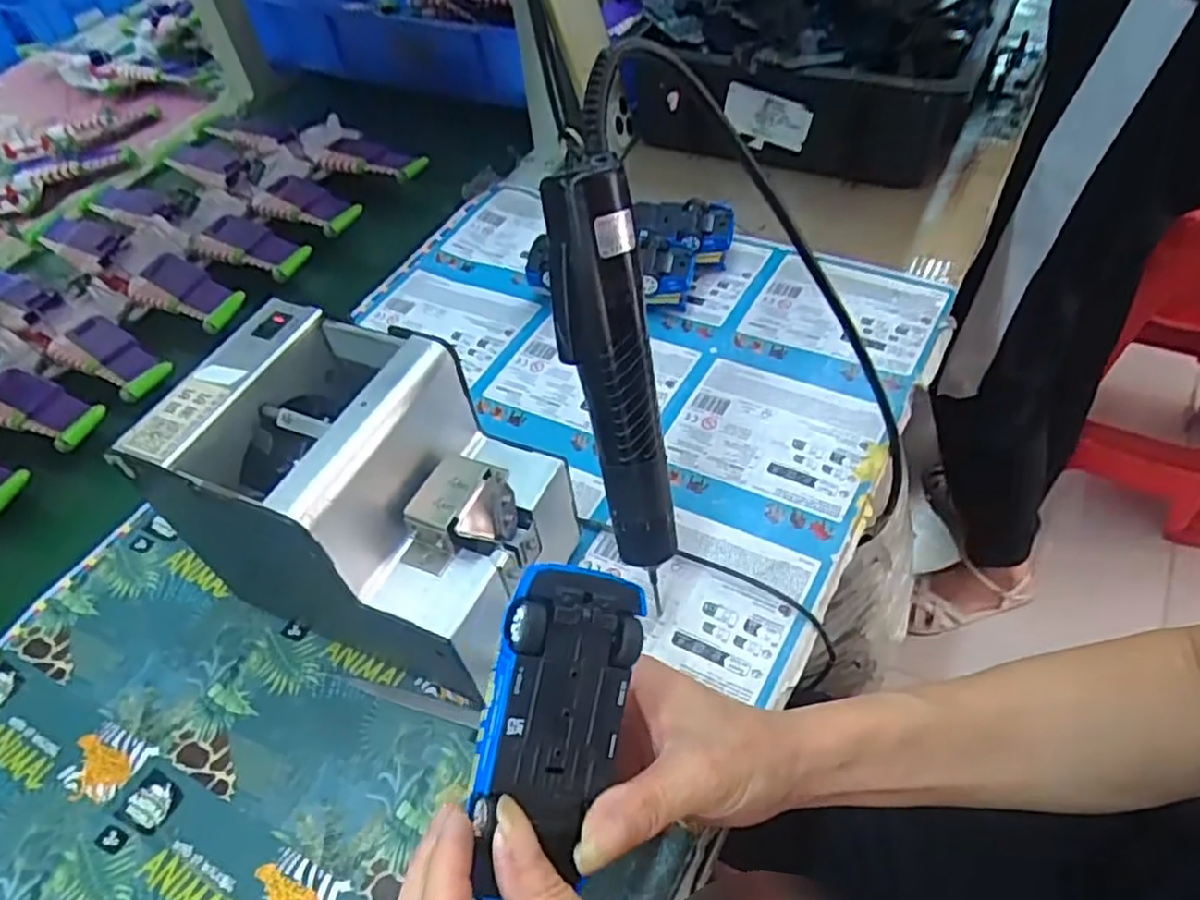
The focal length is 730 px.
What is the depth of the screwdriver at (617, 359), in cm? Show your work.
Edges: (599, 59), (664, 562)
Physical span across the view ~ 24.6 cm
Apparent span = sqrt((664 - 599)**2 + (562 - 59)**2) = 507 px
Distance from the camera = focal length * physical span / apparent span = 730 * 24.6 / 507 = 35.4 cm
